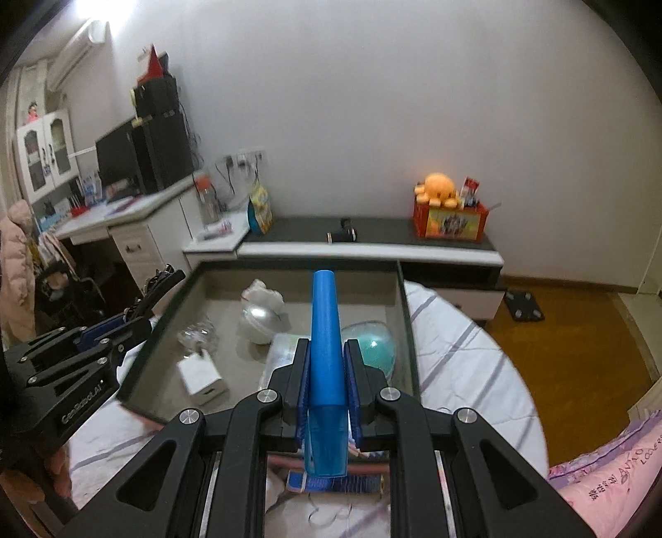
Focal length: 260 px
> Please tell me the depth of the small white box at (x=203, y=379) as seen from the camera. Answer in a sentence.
The small white box at (x=203, y=379) sits about 22.5 cm away.
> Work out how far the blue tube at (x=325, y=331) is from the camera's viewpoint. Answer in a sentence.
The camera is 11.4 cm from the blue tube at (x=325, y=331).
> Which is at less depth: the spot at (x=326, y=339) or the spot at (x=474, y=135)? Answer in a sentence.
The spot at (x=326, y=339) is in front.
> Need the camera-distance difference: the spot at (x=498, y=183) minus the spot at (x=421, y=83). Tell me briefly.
by 21.4 cm
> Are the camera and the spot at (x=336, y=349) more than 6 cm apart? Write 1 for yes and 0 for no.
1
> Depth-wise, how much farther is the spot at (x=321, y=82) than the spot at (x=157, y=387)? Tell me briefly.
Something like 65.4 cm.
